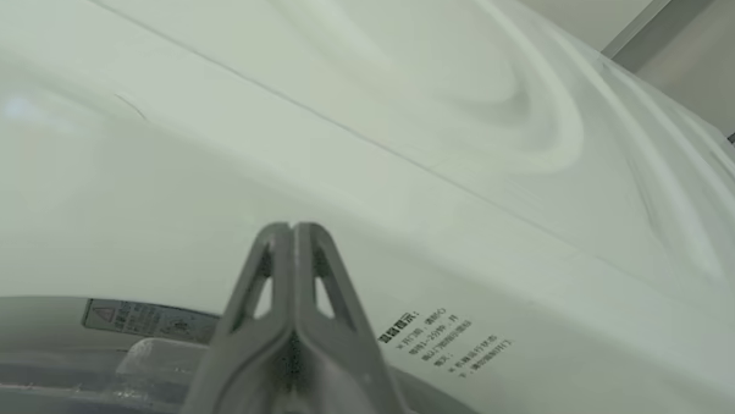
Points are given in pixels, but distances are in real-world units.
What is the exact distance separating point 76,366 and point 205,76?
111mm

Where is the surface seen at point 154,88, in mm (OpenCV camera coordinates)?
(-65, -36, 176)

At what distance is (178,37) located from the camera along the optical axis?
19.9 cm

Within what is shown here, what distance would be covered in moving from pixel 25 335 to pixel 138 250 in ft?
0.224

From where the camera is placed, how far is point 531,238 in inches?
9.92

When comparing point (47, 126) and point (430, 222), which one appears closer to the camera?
point (47, 126)

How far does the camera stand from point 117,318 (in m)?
0.220

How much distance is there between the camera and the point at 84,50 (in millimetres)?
169

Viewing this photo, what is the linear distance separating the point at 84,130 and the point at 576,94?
1.297 ft

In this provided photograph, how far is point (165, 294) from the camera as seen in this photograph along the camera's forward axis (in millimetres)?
215

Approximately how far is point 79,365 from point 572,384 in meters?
0.188

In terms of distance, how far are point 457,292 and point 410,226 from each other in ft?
0.099

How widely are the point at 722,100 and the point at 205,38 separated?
2.333 ft

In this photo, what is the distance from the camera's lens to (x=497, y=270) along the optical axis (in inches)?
8.74

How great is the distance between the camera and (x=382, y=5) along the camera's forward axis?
1.192 ft

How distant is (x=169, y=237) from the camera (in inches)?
7.77

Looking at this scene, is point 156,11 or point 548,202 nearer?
point 156,11

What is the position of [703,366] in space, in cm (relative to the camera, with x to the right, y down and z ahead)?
(13.9, 6.7, 26.8)

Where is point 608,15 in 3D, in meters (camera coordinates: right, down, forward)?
(0.287, -0.232, 0.783)

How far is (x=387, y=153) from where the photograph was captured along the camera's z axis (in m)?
0.231

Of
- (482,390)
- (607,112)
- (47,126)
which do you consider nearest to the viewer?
(47,126)

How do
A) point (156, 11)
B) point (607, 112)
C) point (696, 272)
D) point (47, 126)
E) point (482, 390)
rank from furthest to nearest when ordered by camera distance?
1. point (607, 112)
2. point (696, 272)
3. point (482, 390)
4. point (156, 11)
5. point (47, 126)

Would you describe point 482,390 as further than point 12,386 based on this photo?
Yes
